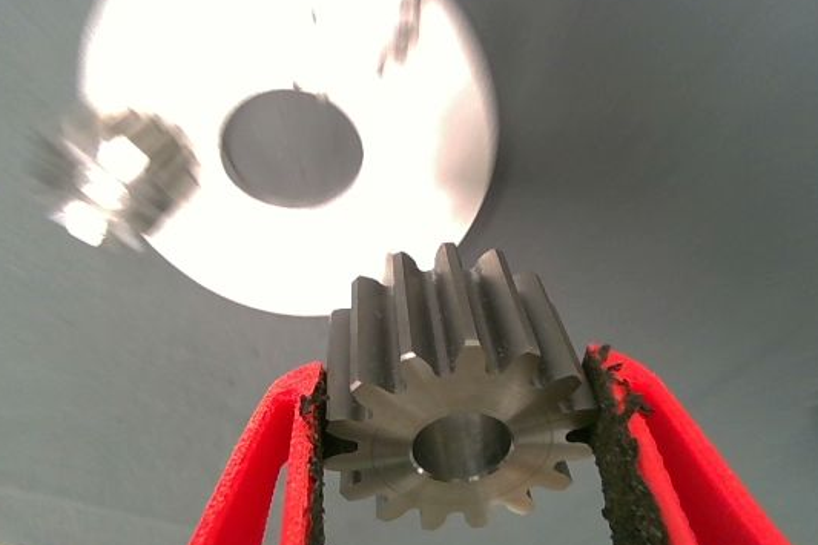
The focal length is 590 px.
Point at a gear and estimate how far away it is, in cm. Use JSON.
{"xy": [461, 392], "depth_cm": 8.2}
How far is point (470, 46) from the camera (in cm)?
18.5
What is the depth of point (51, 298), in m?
0.24
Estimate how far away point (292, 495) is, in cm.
6.8
